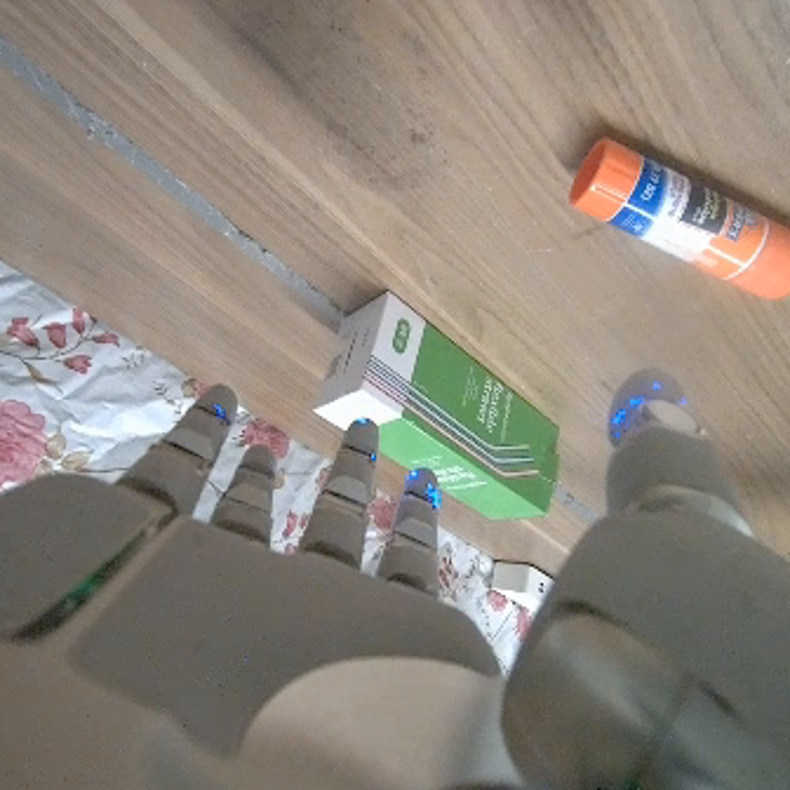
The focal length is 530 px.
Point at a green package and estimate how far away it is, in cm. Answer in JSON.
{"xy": [462, 407], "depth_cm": 37.6}
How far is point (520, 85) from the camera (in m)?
0.214
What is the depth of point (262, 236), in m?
0.343
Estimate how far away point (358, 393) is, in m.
0.330
